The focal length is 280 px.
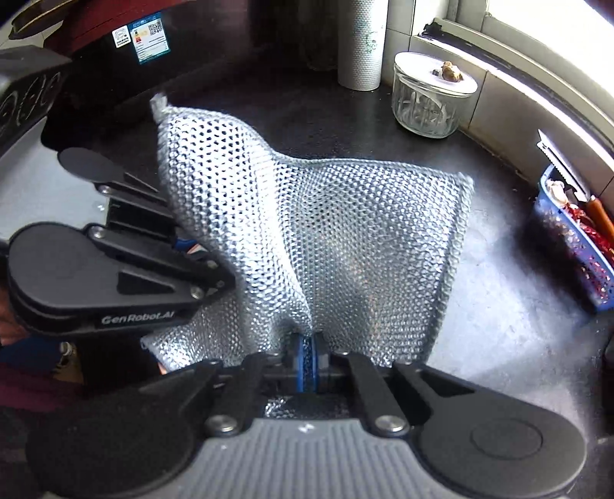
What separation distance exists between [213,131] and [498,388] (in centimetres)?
22.6

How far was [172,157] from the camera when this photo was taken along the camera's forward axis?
0.258ft

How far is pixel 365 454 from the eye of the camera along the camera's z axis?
0.143 ft

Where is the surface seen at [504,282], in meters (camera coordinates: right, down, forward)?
(0.171, 0.010, 0.200)

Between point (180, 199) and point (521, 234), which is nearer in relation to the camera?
point (180, 199)

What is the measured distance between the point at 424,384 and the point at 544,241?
0.255 meters

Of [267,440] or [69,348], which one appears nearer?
[267,440]

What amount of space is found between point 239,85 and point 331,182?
15.90 inches

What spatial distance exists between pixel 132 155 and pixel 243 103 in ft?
0.555

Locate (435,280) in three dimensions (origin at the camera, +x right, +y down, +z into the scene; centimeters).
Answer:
(4.9, 0.4, 9.9)

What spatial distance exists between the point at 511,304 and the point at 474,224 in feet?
0.271

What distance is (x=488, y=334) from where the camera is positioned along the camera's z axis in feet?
0.586

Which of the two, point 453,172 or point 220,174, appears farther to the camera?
point 453,172

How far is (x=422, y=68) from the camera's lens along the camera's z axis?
247 mm

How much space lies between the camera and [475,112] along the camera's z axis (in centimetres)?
28.0

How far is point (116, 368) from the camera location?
7.09 inches

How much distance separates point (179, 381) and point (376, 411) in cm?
5.2

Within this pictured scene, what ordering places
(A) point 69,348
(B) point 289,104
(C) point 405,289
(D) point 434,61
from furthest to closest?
(B) point 289,104
(D) point 434,61
(A) point 69,348
(C) point 405,289

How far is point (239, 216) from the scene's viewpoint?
8.7cm

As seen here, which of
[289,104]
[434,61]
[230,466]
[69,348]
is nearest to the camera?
[230,466]

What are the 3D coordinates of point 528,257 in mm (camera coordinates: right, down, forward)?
(215, -12, 210)

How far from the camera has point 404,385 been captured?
7.4cm

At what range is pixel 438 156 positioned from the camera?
0.280 m
